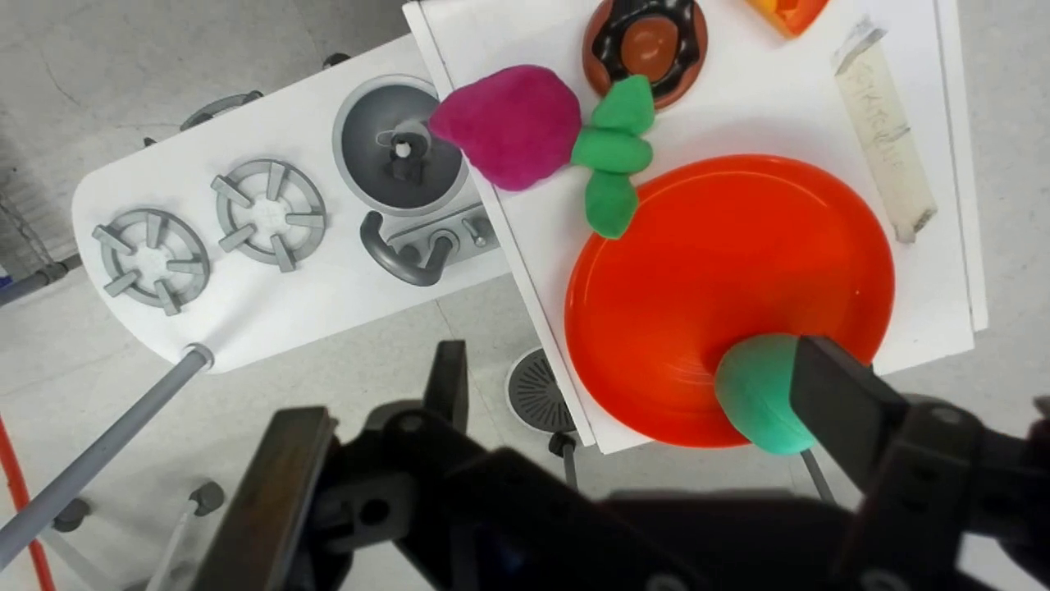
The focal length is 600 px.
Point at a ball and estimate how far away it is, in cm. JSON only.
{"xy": [755, 394], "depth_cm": 32.5}
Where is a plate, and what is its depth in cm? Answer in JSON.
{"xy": [698, 279], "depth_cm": 35.0}
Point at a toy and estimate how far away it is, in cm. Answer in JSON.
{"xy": [513, 126], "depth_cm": 28.3}
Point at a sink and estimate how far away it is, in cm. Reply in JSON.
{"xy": [401, 148], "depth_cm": 73.1}
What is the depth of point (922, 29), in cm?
29.7
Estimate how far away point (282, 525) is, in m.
0.086
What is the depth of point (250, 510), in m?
0.090
